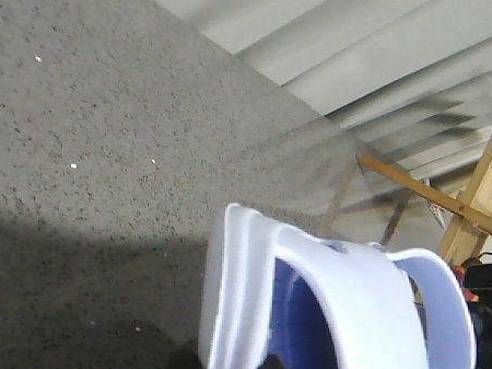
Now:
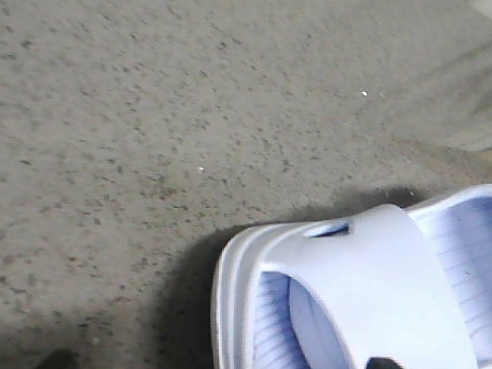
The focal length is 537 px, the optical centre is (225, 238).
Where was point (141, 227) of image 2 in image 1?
out of view
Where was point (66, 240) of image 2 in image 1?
out of view
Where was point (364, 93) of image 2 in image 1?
[154, 163]
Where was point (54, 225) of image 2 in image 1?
out of view
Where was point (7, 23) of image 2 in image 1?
out of view
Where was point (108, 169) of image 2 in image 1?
out of view
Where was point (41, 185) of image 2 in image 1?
out of view
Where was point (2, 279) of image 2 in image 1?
out of view
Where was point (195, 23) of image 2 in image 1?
out of view
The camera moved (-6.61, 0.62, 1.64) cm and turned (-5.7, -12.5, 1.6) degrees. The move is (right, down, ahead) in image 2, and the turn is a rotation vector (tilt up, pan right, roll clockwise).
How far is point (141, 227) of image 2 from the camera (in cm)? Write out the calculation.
Match in image 1: out of view, so can't triangulate
Depth ≈ 20.5 cm
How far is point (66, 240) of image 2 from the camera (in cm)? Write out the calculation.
Match in image 1: out of view, so can't triangulate
Depth ≈ 18.1 cm
